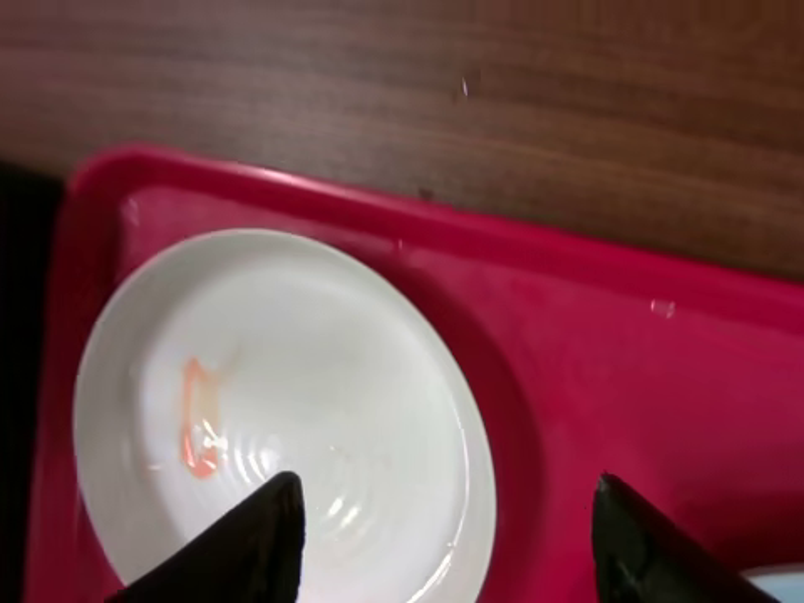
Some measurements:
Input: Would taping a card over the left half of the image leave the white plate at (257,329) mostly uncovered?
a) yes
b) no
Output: b)
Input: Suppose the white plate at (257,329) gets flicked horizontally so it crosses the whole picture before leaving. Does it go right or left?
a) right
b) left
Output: a)
